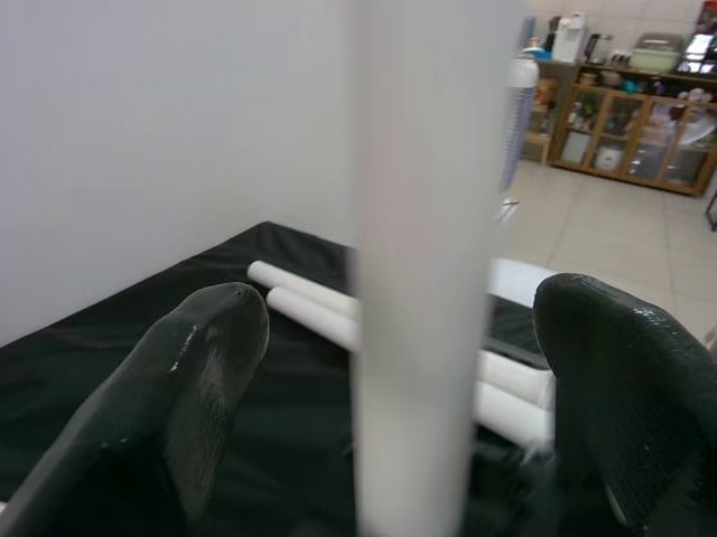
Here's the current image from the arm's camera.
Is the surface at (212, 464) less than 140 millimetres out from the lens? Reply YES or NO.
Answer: YES
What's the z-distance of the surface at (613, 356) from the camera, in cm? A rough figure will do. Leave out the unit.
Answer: 8
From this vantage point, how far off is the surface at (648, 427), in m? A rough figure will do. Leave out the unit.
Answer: 0.07
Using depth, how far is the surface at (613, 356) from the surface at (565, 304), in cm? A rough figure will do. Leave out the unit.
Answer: 2
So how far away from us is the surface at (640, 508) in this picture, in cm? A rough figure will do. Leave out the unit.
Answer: 7
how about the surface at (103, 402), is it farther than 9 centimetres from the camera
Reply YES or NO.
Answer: NO
